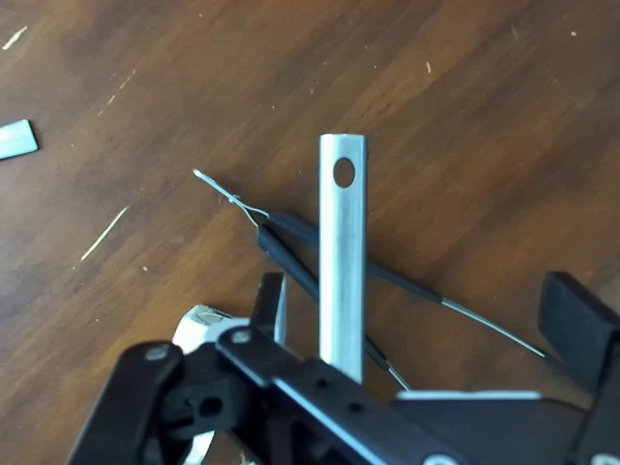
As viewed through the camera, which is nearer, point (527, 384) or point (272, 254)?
point (272, 254)

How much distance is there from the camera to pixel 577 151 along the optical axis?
30.8 centimetres

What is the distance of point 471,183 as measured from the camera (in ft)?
1.015

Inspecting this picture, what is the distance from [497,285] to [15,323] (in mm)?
318

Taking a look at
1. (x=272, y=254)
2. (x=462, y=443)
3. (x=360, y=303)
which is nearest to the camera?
(x=462, y=443)

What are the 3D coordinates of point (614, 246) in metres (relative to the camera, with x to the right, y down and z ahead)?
(0.205, 0.009, 0.312)

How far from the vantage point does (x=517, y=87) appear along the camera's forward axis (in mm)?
306

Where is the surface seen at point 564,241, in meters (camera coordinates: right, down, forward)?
(0.170, 0.006, 0.312)

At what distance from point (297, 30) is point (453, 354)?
0.236 m

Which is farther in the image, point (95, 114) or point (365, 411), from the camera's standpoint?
point (95, 114)

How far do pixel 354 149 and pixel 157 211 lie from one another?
150 mm

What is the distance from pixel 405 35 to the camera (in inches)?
11.96

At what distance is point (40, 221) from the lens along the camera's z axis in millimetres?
311

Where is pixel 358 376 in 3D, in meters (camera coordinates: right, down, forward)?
(0.025, 0.074, 0.242)

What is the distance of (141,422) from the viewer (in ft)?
0.287

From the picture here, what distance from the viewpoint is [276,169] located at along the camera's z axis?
0.309m

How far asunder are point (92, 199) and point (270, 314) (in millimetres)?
227

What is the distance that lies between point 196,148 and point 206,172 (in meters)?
0.017

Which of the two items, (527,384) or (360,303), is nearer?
(360,303)

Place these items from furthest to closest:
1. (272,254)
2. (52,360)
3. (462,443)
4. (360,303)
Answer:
1. (52,360)
2. (272,254)
3. (360,303)
4. (462,443)

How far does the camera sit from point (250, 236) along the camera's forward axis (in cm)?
31.2

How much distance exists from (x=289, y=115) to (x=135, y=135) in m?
0.099

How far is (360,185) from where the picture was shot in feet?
0.742
